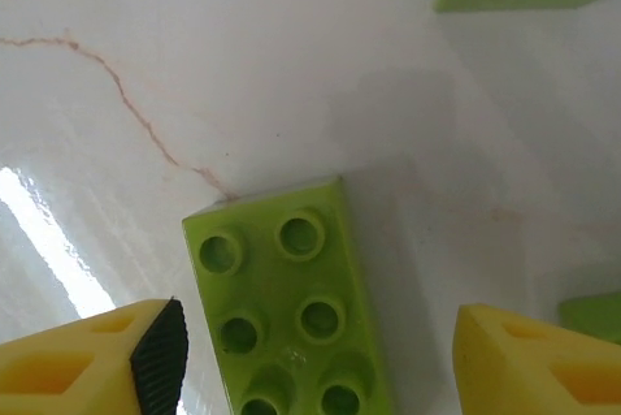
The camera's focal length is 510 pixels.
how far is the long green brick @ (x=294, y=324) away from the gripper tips 6 millimeters.
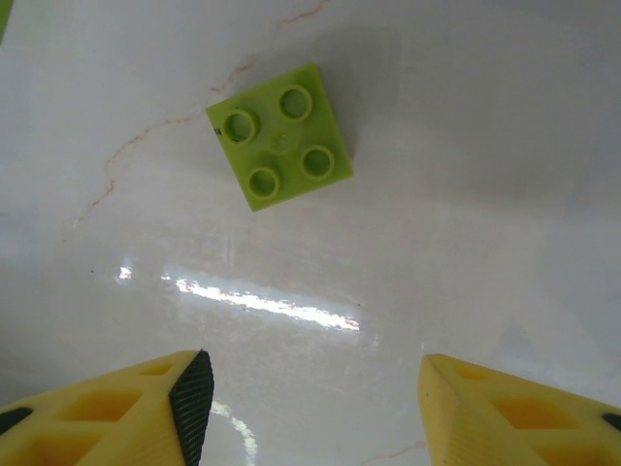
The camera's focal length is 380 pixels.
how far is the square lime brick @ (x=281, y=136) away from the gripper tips 61 millimeters.
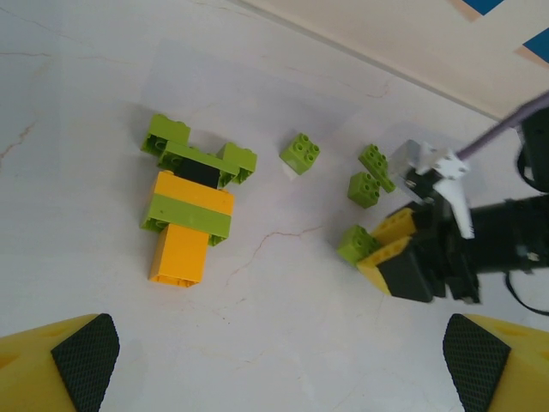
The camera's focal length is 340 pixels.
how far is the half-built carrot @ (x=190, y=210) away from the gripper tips 176 millimeters.
